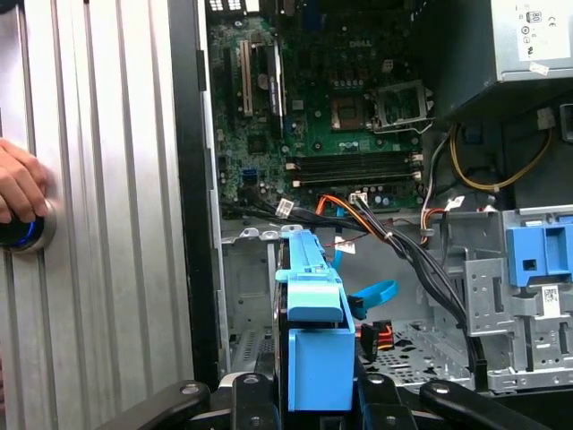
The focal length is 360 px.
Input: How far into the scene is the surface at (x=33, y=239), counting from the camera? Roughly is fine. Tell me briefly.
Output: The surface at (x=33, y=239) lies at roughly 42 centimeters from the camera.
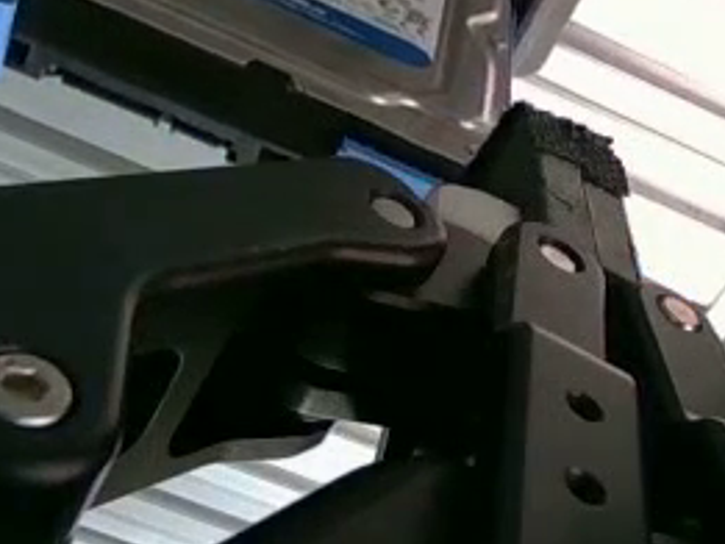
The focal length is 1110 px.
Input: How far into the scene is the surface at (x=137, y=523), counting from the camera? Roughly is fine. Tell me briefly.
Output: The surface at (x=137, y=523) lies at roughly 53 centimeters from the camera.
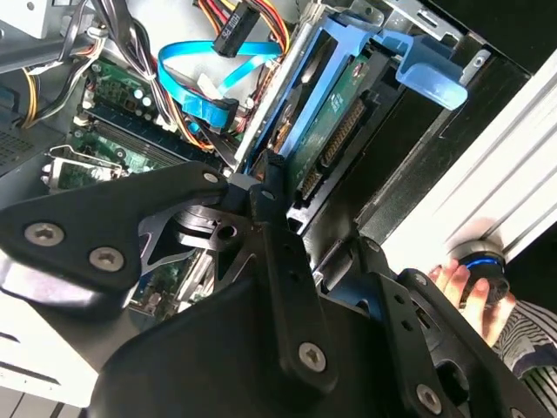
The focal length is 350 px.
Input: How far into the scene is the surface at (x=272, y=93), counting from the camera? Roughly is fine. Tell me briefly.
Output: The surface at (x=272, y=93) lies at roughly 20 centimeters from the camera.
